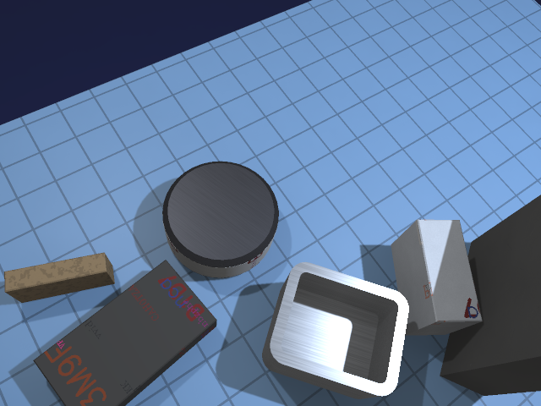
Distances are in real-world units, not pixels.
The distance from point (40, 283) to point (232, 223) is 13.2 cm.
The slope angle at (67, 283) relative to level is 89°.
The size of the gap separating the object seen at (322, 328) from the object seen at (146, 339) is 3.7 cm.
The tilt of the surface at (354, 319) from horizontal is 0°.
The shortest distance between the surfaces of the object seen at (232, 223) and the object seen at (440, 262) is 9.7 cm.
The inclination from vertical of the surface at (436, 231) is 90°.
